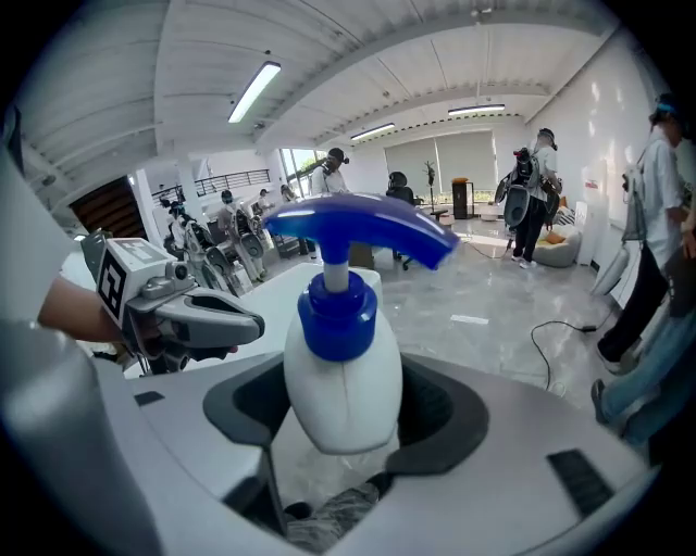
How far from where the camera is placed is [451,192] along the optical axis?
4.29m

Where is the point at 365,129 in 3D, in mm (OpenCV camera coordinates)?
(550, -3961, 3674)

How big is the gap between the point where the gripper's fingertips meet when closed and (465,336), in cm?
129.9

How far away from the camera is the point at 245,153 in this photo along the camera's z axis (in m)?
6.73

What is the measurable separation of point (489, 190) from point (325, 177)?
4834 millimetres

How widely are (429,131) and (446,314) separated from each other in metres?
5.44

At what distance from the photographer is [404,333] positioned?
1169 millimetres

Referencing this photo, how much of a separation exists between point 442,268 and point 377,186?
15.344 feet

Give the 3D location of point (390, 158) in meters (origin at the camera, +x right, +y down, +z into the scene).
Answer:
(1.520, -3.902, 4.805)

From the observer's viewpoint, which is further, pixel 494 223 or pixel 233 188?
pixel 233 188

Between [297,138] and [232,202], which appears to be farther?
[297,138]

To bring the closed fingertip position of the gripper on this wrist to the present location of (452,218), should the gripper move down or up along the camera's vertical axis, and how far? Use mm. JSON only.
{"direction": "up", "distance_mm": 922}

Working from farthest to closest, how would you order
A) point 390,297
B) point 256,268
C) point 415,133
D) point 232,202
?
point 415,133
point 256,268
point 232,202
point 390,297

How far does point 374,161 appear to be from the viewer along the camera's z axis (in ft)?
16.65

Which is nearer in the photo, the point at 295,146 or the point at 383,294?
the point at 383,294

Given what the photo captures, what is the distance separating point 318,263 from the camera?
295.1 centimetres

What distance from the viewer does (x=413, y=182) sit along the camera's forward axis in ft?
15.62

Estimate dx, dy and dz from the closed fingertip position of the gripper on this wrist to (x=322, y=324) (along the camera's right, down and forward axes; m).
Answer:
(-0.002, -0.034, -0.046)

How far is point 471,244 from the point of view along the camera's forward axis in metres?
2.34

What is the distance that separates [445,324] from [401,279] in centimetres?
81.4

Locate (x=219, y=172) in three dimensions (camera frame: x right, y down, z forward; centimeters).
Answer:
(-628.9, -502.0, 618.8)

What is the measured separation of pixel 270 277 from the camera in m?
2.83

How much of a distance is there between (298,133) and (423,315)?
181.73 inches

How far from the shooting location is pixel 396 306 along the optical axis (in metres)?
1.48

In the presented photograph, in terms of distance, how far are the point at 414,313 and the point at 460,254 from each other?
1.46 m

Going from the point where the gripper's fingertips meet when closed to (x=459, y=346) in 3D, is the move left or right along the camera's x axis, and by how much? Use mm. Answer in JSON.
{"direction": "right", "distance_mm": 777}

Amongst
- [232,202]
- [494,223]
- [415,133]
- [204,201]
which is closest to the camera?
[232,202]
